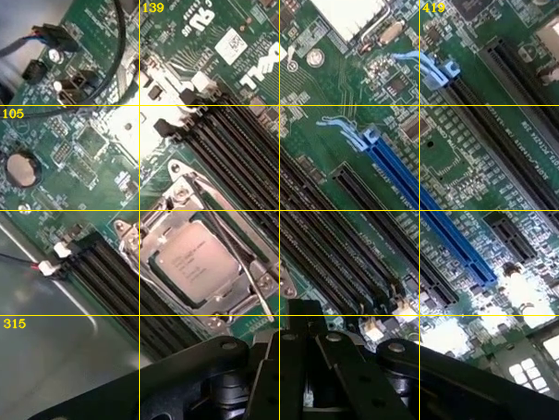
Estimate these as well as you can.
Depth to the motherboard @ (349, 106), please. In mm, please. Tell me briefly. Maybe 175 millimetres.
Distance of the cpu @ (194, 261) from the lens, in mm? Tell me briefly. Around 211 millimetres.
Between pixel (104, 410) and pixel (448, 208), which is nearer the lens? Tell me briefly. Pixel (104, 410) is nearer the lens.
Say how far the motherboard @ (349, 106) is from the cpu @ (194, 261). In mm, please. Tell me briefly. Somewhere around 121 millimetres.
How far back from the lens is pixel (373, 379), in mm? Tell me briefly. Roughly 85 millimetres.
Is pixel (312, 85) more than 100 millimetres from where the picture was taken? Yes.
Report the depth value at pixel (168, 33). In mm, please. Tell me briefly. It's roughly 182 millimetres from the lens.
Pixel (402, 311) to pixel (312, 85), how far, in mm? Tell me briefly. My estimate is 120 millimetres.
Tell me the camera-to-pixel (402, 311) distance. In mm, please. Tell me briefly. It's roughly 182 millimetres from the lens.
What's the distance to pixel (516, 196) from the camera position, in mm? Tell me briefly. Its depth is about 173 millimetres.
